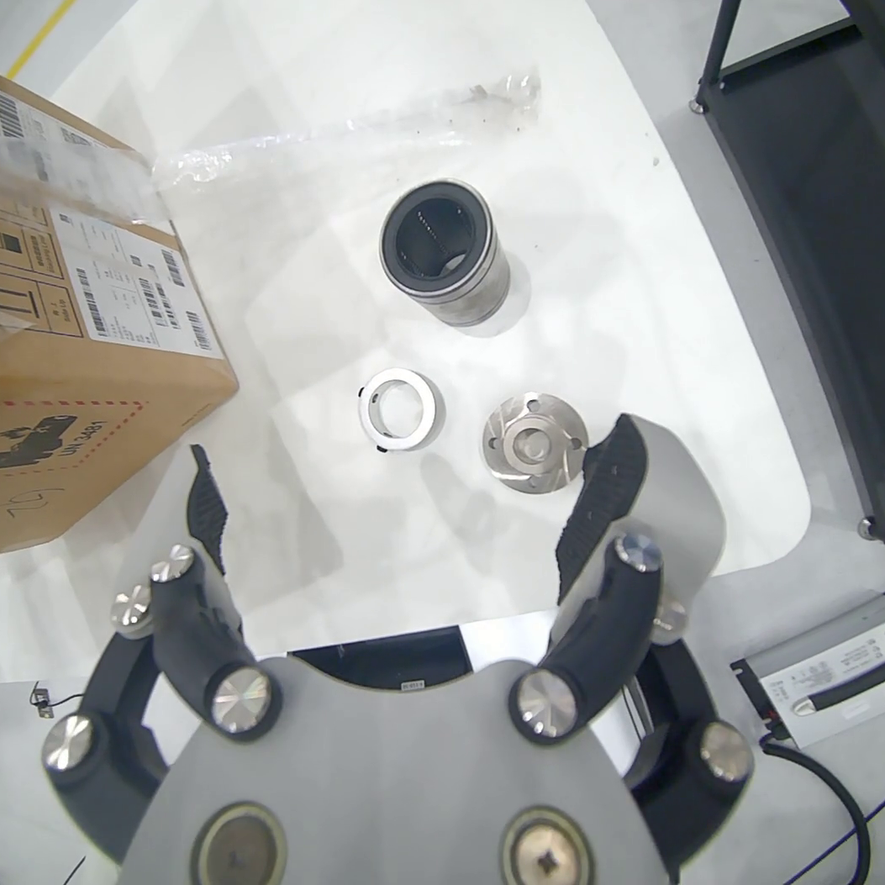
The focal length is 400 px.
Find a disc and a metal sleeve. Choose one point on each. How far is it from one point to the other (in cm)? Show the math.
Disc: at (534, 439), depth ≈ 22.6 cm
Metal sleeve: at (445, 253), depth ≈ 22.7 cm
Difference across the image ≈ 11.8 cm
Depth difference = 22.7 − 22.6 = 0.1 cm
Straight-line distance = √(difference across the image² + depth difference²) = √(11.8² + 0.1²) = 11.8 cm
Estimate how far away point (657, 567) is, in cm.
7.4
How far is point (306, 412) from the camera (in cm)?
28.5
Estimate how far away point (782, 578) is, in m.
0.65
